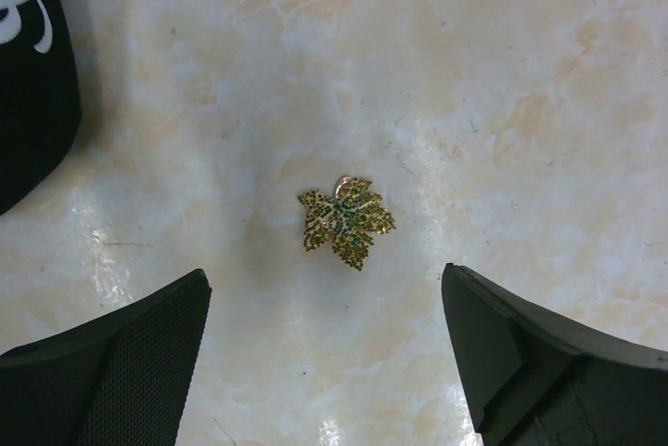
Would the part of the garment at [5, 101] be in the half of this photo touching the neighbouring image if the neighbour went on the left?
Yes.

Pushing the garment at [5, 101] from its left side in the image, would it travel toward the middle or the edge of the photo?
The middle.

